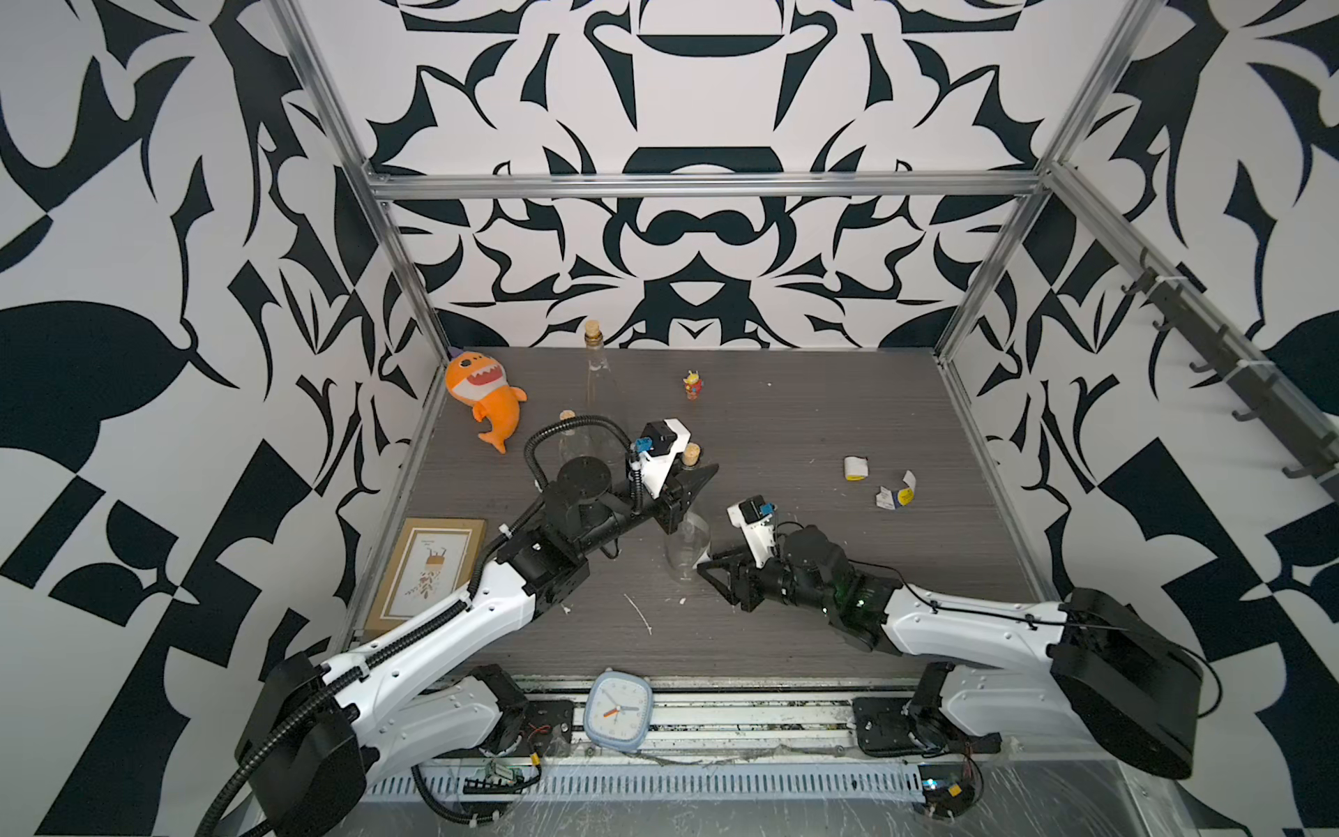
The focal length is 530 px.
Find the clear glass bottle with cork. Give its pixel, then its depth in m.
(596, 400), 0.906 m
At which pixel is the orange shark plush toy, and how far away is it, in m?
(495, 402), 1.063 m
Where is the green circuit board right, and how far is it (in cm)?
(948, 789), 72.0 cm
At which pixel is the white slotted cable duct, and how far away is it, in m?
(770, 780), 0.721 m
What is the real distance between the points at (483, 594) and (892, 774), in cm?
61.6
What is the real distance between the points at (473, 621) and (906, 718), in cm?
62.3
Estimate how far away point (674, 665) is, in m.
0.814
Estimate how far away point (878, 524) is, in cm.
96.4
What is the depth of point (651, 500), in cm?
62.5
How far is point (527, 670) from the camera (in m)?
0.803
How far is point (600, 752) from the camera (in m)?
0.735
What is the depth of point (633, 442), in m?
0.577
